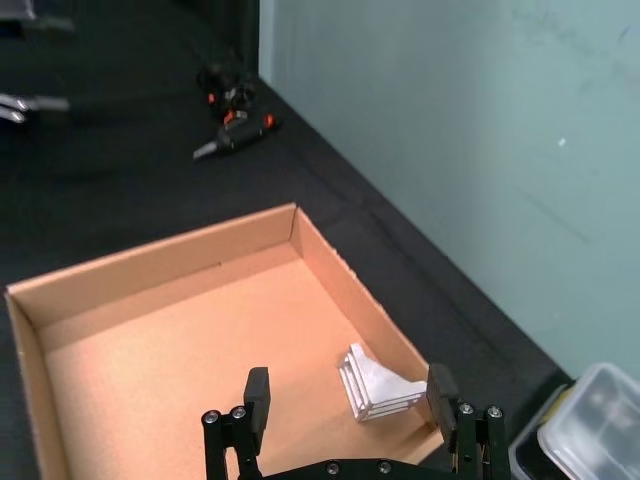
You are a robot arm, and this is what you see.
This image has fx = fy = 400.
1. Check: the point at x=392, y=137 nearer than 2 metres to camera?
yes
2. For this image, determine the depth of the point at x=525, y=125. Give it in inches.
about 21.3 inches
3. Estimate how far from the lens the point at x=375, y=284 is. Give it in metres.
about 0.339 metres
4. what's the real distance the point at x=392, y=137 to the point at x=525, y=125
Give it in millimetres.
about 266 millimetres
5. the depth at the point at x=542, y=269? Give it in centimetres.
about 58.7 centimetres
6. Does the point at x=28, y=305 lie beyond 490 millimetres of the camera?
no
